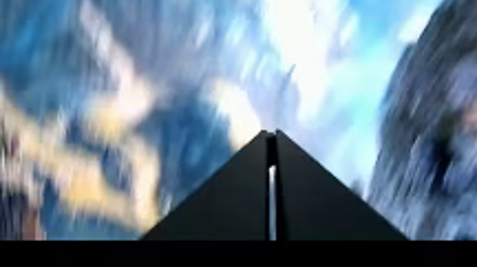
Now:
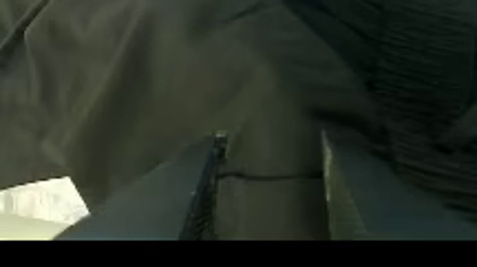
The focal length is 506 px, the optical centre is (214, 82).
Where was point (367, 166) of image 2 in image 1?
on the gripper
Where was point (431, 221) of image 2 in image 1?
on the gripper
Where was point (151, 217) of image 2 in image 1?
on the gripper
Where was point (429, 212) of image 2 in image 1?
on the gripper
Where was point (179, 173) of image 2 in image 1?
on the gripper
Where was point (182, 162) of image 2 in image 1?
on the gripper
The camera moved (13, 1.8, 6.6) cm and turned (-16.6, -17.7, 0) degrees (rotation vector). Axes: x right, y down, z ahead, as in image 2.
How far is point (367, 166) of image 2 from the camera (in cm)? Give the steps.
Match in image 1: it moves with the camera, so can't triangulate
Depth by eye ≈ 13.6 cm
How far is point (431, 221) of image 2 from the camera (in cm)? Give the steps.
Match in image 1: it moves with the camera, so can't triangulate
Depth by eye ≈ 10.6 cm
